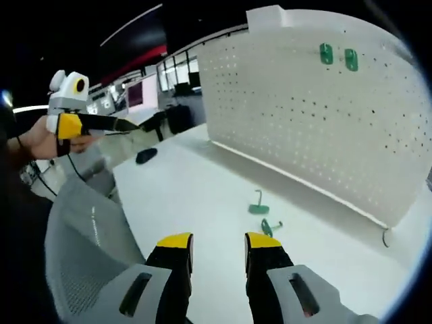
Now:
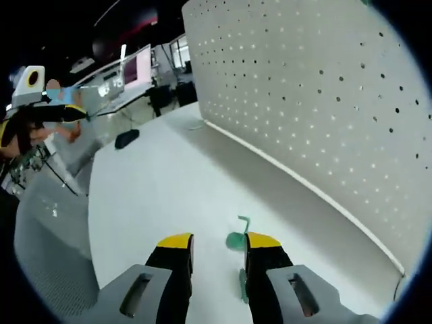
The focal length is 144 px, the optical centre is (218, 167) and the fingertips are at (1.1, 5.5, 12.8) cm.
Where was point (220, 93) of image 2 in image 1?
[227, 119]
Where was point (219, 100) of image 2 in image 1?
[226, 124]
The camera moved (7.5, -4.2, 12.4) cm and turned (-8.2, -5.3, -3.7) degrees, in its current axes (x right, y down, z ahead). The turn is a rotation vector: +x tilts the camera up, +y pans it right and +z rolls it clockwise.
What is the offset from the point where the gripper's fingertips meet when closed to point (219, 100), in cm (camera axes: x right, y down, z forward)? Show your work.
Same point in image 1: (226, 124)
Lens distortion: small
Without the rotation = (226, 124) rotated by (8.2, 5.3, 3.7) degrees = (244, 101)
Disparity in x = 244 − 219 = 25 px
Pixels from centre = 244 − 218 = 26 px
Depth = (focal length × move right − pixels from centre × move ahead) / disparity = (144 × 7.5 − 26 × 12.4) / 25 = (1080 − 322.4) / 25 = 757.6 / 25 = 30.3 cm
Right of the camera ≈ 0.1 cm
Down from the camera ≈ -15.4 cm
From the fingertips = (right, down, depth) − fingertips = (0.1, -15.4, 30.3) − (1.1, 5.5, 12.8) = (-1.0, -20.9, 17.5) cm
Between the fingers? no
